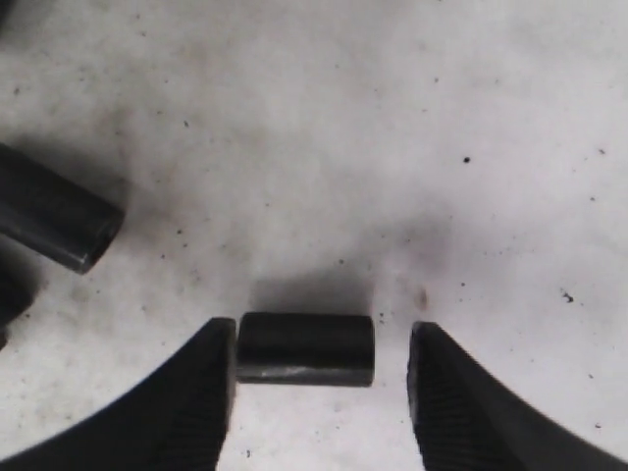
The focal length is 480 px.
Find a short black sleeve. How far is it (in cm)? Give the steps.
Location: (305, 348)
Edge pixels: (303, 384), (306, 313)
Apparent span = sqrt((306 - 303)**2 + (384 - 313)**2) = 71 px
True span ~ 1.7 cm
Distance = focal length * true span / apparent span = 480 * 1.7 / 71 = 11.5 cm
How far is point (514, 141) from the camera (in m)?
0.117
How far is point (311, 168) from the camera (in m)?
0.120
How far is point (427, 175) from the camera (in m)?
0.120
